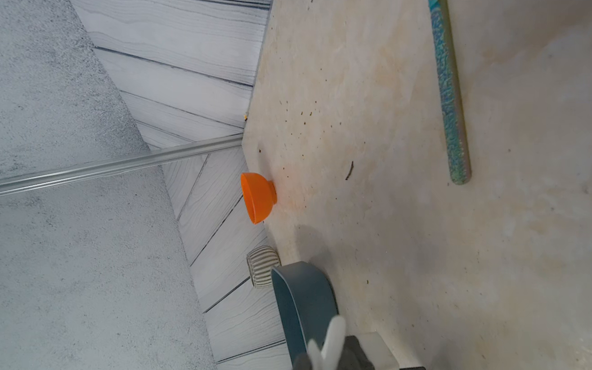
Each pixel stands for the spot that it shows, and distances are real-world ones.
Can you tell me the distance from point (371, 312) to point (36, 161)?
778 mm

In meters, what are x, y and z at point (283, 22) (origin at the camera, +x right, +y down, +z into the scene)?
(-0.014, -0.202, 0.409)

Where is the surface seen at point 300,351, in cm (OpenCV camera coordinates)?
(1.2, 30.0, 58.6)

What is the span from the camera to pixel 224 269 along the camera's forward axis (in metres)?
0.84

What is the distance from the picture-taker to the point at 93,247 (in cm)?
77.8

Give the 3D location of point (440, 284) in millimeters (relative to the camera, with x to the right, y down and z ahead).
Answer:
(117, 75, 233)

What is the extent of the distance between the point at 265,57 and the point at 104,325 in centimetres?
68.2

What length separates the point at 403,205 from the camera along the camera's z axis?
256mm

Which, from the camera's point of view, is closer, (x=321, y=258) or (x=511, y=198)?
(x=511, y=198)

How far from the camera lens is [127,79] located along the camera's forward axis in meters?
0.57

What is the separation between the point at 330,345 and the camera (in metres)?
0.09

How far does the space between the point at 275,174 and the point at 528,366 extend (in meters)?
0.53

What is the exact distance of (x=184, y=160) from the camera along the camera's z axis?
0.87 metres

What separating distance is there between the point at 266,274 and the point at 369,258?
0.45m

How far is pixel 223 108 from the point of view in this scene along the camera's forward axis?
2.447 feet

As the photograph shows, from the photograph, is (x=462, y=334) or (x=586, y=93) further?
(x=462, y=334)

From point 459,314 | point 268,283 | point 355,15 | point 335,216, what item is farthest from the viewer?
point 268,283

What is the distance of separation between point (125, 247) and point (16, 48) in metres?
0.47

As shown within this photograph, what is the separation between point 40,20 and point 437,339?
58.1cm

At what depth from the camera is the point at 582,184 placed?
12.5cm

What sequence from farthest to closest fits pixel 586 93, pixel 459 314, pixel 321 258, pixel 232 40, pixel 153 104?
pixel 153 104 > pixel 232 40 > pixel 321 258 > pixel 459 314 > pixel 586 93

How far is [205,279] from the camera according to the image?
82.5cm

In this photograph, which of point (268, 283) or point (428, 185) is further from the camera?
point (268, 283)
